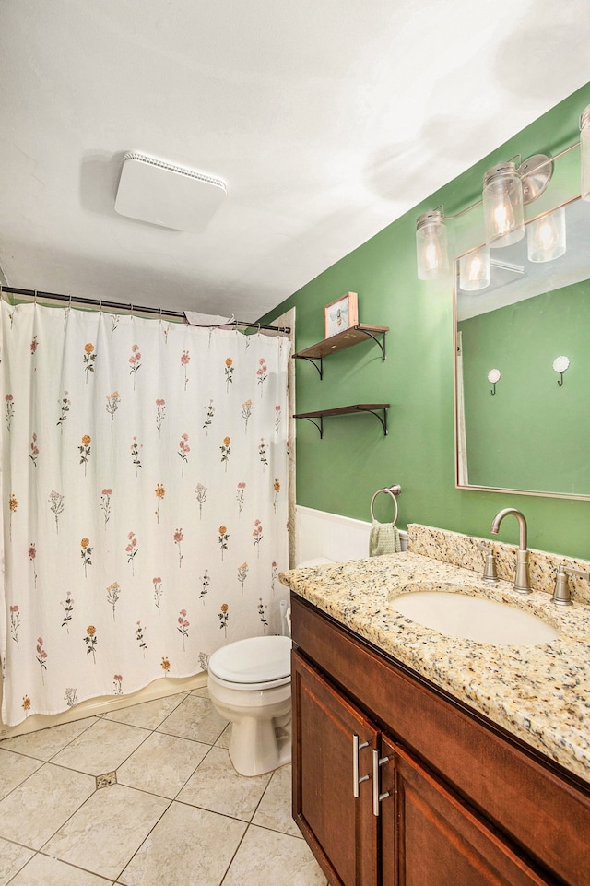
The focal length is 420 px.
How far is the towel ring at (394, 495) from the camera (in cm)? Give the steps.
Edge pixels: (395, 483), (395, 525)
Real size: about 17.3 cm
Size in the image = 525 - 483 = 42 px
Distance = focal length * real size / size in the image = 420 * 17.3 / 42 = 173.0 cm
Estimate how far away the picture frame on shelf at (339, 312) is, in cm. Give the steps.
Edge pixels: (356, 293), (325, 338)
Real size: about 25.4 cm
Size in the image = sqrt((356 - 325)^2 + (338 - 293)^2) = 55 px
Distance = focal length * real size / size in the image = 420 * 25.4 / 55 = 194.0 cm
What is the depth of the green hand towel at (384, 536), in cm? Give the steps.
Edge pixels: (376, 520), (376, 557)
Real size: about 14.3 cm
Size in the image = 557 - 520 = 37 px
Distance = focal length * real size / size in the image = 420 * 14.3 / 37 = 162.3 cm
